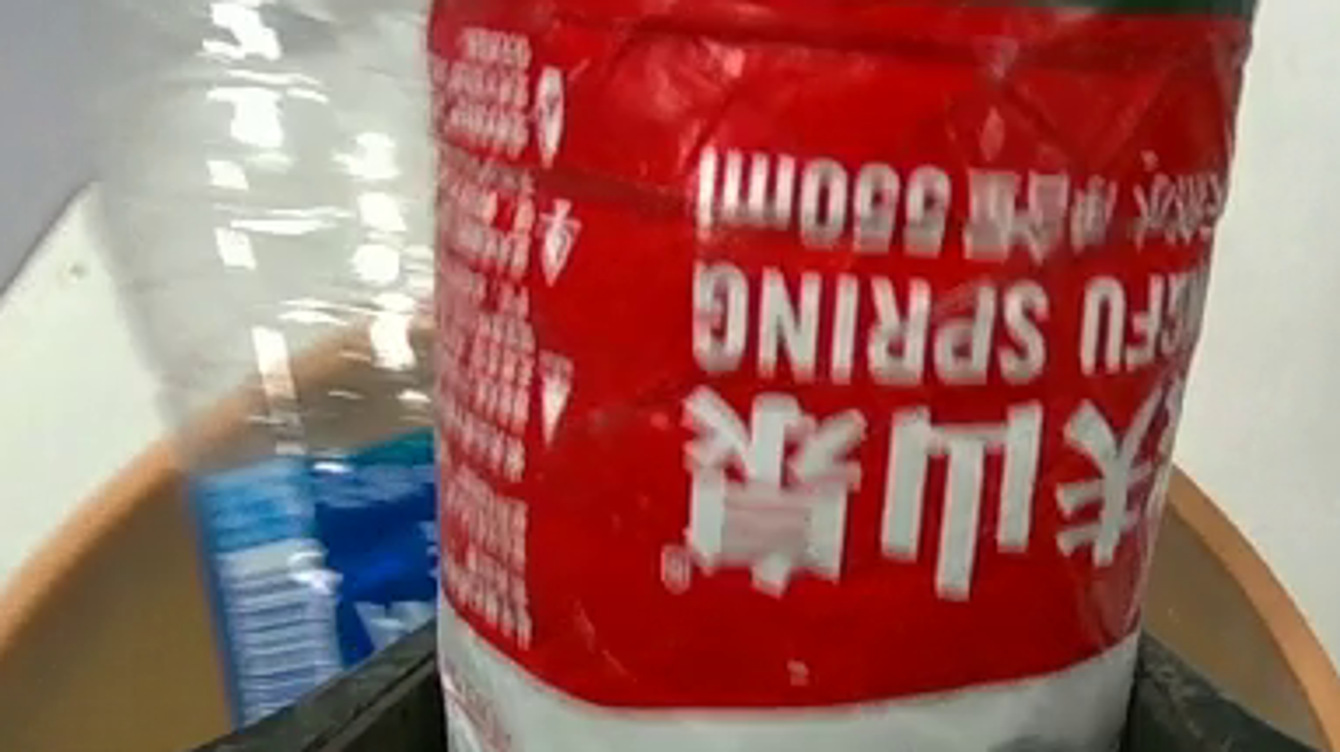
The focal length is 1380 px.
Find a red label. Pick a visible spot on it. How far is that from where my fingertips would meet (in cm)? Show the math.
Where the fingertips would meet: pixel (784, 650), depth ≈ 14.9 cm
Red label: pixel (827, 239), depth ≈ 8.4 cm
Ahead = object depth - fingertip depth = 8.4 - 14.9 = -6.5 cm
Right of the fingertips ≈ 0.5 cm
Down from the fingertips ≈ -3.2 cm
Total distance = √(ahead² + right² + down²) = √((-6.5)² + 0.5² + (-3.2)²) = 7.3 cm
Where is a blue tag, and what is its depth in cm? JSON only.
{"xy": [320, 543], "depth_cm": 19.0}
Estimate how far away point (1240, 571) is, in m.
0.224
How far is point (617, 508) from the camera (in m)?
0.092
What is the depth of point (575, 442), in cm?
9.2
